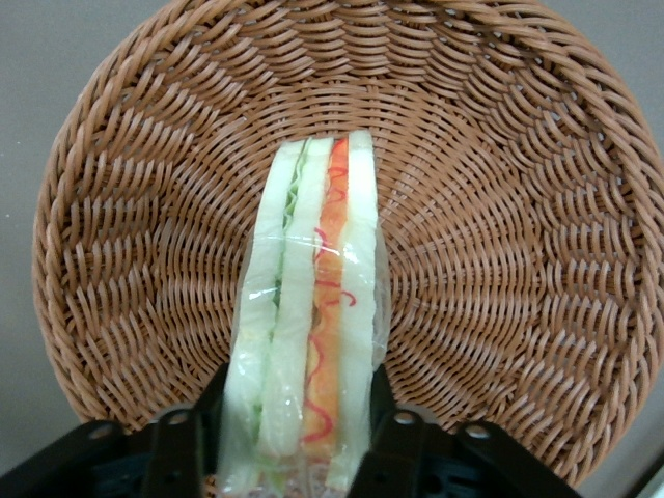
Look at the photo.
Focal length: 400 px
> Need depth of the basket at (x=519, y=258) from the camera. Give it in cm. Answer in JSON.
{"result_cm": 21.5}
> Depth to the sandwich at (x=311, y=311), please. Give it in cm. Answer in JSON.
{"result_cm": 13.9}
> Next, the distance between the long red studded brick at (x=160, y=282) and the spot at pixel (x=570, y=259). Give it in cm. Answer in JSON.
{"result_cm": null}
